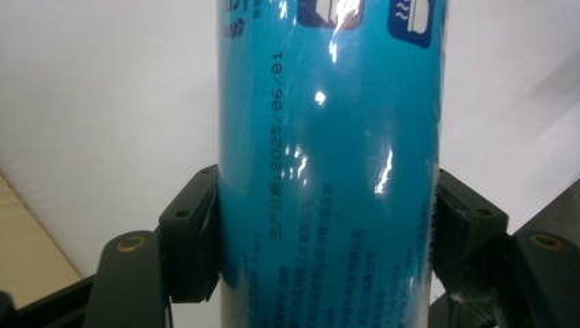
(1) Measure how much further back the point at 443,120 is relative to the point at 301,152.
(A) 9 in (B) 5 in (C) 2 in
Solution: A
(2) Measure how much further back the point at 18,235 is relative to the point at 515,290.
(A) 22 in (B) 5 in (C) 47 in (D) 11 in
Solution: B
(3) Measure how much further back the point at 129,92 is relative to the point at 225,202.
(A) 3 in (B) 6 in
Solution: B
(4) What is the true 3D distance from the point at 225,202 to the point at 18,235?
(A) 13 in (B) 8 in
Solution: B
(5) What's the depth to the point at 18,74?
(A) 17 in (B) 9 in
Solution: B
